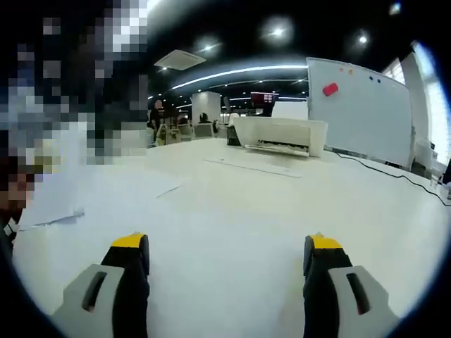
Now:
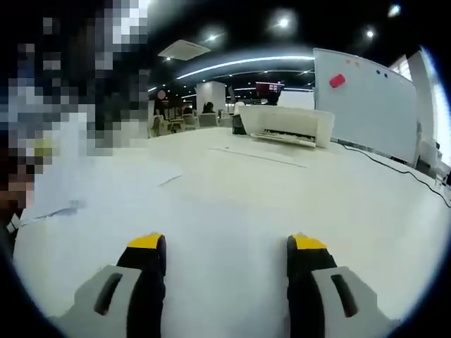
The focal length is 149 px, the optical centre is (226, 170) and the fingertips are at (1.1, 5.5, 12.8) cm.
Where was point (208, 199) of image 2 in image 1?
[205, 210]
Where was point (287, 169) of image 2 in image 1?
[282, 179]
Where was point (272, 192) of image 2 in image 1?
[266, 202]
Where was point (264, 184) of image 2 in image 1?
[258, 195]
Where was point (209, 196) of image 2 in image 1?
[207, 206]
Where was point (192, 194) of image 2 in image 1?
[190, 205]
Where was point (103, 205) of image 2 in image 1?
[105, 214]
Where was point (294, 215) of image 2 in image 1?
[288, 223]
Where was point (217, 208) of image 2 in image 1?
[214, 218]
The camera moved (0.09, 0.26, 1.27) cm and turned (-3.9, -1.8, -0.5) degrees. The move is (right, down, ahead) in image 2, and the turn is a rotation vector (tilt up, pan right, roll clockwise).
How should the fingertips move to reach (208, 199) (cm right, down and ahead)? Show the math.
Match in image 1: (205, 210)
Lens distortion: small
Without the rotation = (205, 210) rotated by (3.9, 1.8, 0.5) degrees = (210, 199)
Disparity in x = 210 - 208 = 2 px, too small to triangulate
Depth ~ 18.5 cm
Right of the camera = (x - centre x) * depth / focal length = (208 - 226) * 18.5 / 149 = -2.2 cm
Down from the camera = (y - centre y) * depth / focal length = (199 - 170) * 18.5 / 149 = 3.6 cm
From the fingertips = (right, down, depth) - fingertips = (-2.2, 3.6, 18.5) - (1.1, 5.5, 12.8) = (-3.3, -1.9, 5.7) cm
Would closing now pinch that exact spot? no
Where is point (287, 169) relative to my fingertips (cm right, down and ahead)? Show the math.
Match in image 1: (282, 179)
Lens distortion: small
Without the rotation = (282, 179) rotated by (3.9, 1.8, 0.5) degrees = (287, 169)
Disparity in x = 287 - 287 = 0 px, too small to triangulate
Depth ~ 28.5 cm
Right of the camera ~ 12.5 cm
Down from the camera ~ -0.3 cm
From the fingertips = (right, down, depth) - fingertips = (12.5, -0.3, 28.5) - (1.1, 5.5, 12.8) = (11.4, -5.8, 15.7) cm
Would closing now pinch that exact spot? no
